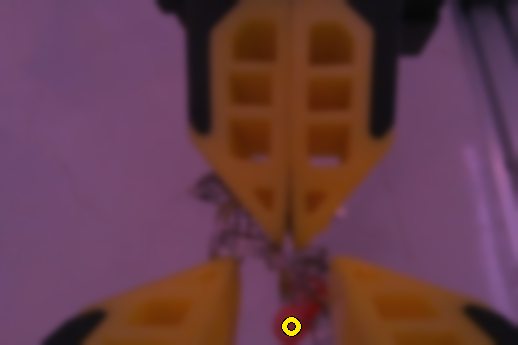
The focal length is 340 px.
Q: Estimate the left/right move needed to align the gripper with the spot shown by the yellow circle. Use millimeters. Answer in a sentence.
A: Centering the tool tip on the spot shown by the yellow circle calls for a sideways translation of 7 mm to the right.
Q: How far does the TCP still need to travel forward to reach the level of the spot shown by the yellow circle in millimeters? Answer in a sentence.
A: Along the gripper's pointing direction, the spot shown by the yellow circle lies ahead of the fingertips by 84 mm.
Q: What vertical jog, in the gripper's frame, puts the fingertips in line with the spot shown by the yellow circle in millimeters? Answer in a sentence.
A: The up/down move of the end effector in its own frame that lines it up with the spot shown by the yellow circle is 136 mm down.
